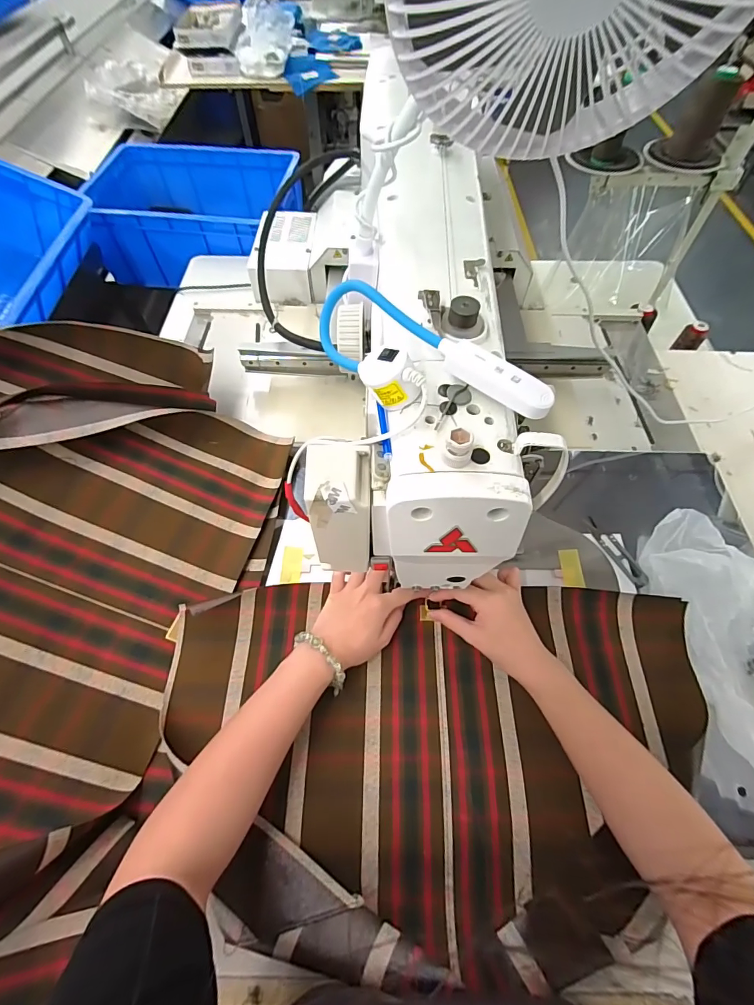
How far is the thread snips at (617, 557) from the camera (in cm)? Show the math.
Endpoints: (588, 518), (646, 585)
True size: about 11.0 cm
Size in pixels = sqrt((646 - 588)^2 + (585 - 518)^2) = 89 px
Focal length: about 420 px
Distance = focal length * true size / size in pixels = 420 * 11.0 / 89 = 51.9 cm
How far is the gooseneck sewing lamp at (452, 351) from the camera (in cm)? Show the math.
Endpoints: (326, 298), (543, 418)
True size: about 17.6 cm
Size in pixels = sqrt((543 - 326)^2 + (418 - 298)^2) = 248 px
Distance = focal length * true size / size in pixels = 420 * 17.6 / 248 = 29.8 cm
